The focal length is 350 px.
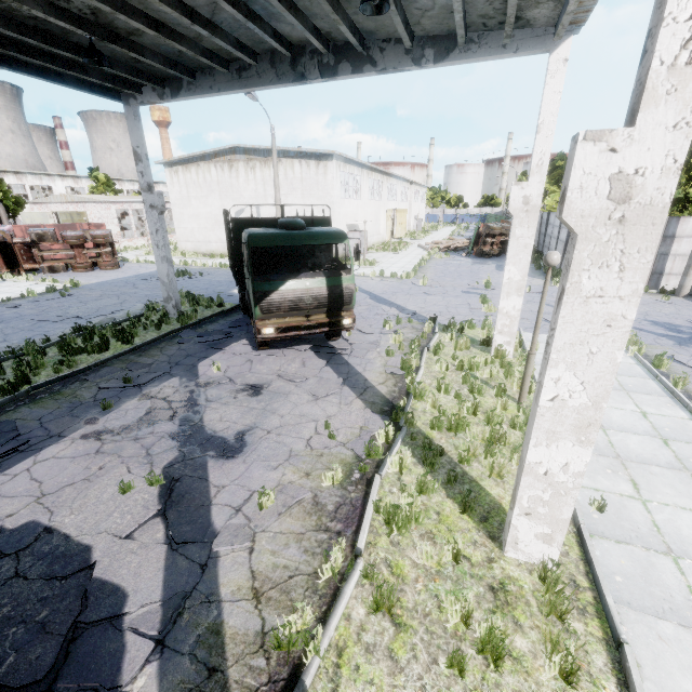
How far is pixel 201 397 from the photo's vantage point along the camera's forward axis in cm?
848

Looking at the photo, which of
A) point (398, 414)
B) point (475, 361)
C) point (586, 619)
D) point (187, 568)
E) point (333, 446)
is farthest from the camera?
point (475, 361)

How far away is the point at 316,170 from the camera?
87.6 ft

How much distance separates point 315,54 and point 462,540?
11822mm

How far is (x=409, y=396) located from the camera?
8.46m

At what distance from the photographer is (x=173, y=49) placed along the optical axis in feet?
30.8

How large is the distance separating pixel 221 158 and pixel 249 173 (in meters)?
2.89

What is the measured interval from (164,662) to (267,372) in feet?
21.9

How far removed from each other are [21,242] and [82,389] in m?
22.3

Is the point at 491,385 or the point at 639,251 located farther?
the point at 491,385

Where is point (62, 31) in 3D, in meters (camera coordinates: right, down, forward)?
(-6.72, -7.44, 8.20)

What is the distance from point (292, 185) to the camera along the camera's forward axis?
27766 millimetres

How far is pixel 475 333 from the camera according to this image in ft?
41.3

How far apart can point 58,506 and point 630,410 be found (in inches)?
443

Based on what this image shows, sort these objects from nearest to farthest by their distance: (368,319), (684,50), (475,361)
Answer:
(684,50) < (475,361) < (368,319)

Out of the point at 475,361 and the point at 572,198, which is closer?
the point at 572,198

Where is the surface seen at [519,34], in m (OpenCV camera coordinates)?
(3.97, -7.13, 7.91)

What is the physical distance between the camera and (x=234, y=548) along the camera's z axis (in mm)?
4711

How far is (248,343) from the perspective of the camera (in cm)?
1173

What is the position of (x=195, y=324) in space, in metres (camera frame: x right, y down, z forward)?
(-5.95, -0.83, 13.64)

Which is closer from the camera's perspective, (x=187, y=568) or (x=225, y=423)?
(x=187, y=568)

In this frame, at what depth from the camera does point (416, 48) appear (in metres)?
8.63

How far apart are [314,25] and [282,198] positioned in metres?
21.0
